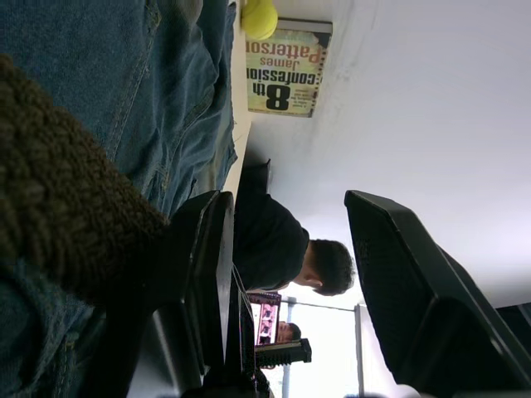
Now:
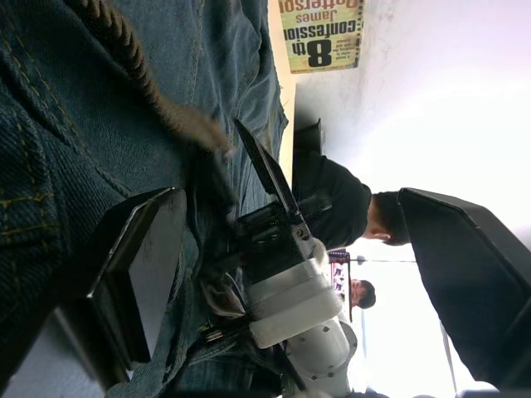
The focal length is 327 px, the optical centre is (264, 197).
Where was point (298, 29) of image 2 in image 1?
[261, 71]
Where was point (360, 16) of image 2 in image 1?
[320, 72]
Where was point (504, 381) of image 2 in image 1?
on the gripper
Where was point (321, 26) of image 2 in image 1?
[283, 73]
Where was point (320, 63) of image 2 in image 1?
[277, 107]
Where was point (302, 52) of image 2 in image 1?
[261, 93]
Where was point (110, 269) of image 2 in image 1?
on the gripper
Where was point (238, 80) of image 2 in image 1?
[186, 110]
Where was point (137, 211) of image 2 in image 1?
on the gripper
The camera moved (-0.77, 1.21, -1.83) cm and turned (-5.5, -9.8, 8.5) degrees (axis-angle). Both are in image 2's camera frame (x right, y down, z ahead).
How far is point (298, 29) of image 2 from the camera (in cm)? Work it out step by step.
Match in image 1: (261, 71)
Lens distortion: small
Corrected for the turn = (261, 71) rotated by (5.5, 9.8, -8.5) degrees = (296, 30)
Parallax in x = 296 − 298 = -2 px, too small to triangulate
Depth by eye ≈ 69.1 cm
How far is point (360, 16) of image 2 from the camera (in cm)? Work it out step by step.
Match in image 1: (320, 72)
Lens distortion: small
Corrected for the turn = (320, 72) rotated by (5.5, 9.8, -8.5) degrees = (360, 16)
Parallax in x = 360 − 360 = 0 px, too small to triangulate
Depth by eye ≈ 66.7 cm
